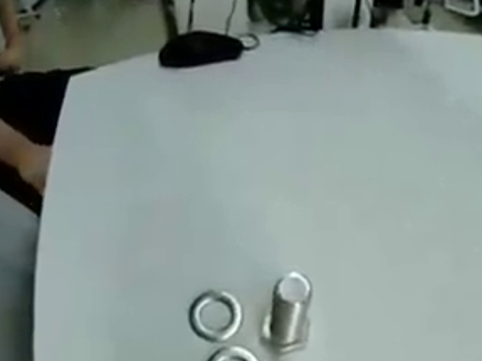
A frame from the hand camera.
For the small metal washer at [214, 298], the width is 1.3 inches.
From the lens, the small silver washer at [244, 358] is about 8.3 inches away.
